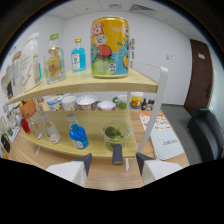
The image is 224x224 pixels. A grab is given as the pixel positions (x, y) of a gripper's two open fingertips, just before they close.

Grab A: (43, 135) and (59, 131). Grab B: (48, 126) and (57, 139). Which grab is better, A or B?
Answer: A

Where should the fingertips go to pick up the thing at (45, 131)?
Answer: [[43, 138], [59, 125]]

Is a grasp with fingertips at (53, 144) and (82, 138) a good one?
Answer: No

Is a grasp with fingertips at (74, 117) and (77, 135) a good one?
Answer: Yes

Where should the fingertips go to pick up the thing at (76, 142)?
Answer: [[62, 131], [87, 123]]

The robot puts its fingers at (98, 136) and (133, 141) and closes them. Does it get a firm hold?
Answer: Yes

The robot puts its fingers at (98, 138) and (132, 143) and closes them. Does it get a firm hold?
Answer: Yes

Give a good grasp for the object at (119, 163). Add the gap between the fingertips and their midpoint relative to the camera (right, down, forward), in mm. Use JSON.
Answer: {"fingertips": [[96, 139], [131, 148]], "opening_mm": 82, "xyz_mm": [3, 72, 188]}

